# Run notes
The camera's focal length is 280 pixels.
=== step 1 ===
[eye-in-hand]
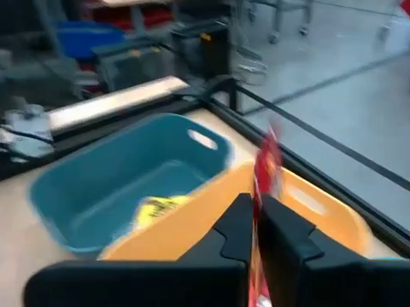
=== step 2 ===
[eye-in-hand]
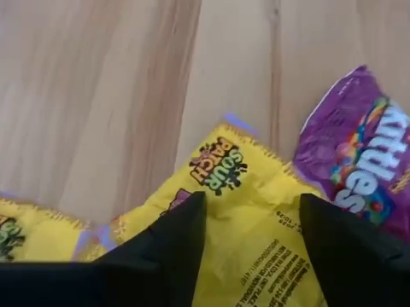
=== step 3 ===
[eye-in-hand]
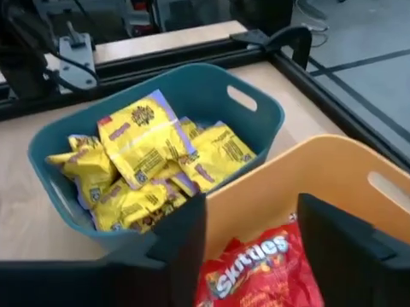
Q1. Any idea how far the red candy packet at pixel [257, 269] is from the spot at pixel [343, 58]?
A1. Around 250.3 centimeters.

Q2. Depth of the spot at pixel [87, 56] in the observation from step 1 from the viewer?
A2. It's 237.3 centimeters away.

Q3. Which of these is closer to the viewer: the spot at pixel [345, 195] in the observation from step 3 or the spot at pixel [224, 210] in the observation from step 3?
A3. The spot at pixel [224, 210] in the observation from step 3, by the look of it.

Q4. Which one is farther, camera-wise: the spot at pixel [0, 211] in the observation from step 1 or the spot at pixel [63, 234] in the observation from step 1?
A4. The spot at pixel [0, 211] in the observation from step 1 lies farther out.

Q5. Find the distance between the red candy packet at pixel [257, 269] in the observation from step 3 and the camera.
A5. I'd say 18.0 centimeters.

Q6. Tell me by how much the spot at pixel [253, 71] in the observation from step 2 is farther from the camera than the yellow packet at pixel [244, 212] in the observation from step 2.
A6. By about 2.2 centimeters.

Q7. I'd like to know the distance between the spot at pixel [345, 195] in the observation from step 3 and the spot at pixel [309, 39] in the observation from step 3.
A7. approx 33.9 centimeters

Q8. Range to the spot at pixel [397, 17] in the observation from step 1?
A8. It's roughly 322.6 centimeters from the lens.

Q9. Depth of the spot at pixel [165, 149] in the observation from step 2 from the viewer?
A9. 11.2 centimeters or so.

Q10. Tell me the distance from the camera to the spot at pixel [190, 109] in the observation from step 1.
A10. Somewhere near 55.3 centimeters.

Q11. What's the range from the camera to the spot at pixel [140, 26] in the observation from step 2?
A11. The camera is 13.5 centimeters from the spot at pixel [140, 26] in the observation from step 2.

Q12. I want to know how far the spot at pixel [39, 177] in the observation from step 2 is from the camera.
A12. I'd estimate 11.2 centimeters.

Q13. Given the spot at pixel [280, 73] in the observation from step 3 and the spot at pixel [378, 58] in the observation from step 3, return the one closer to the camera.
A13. The spot at pixel [280, 73] in the observation from step 3 is closer.

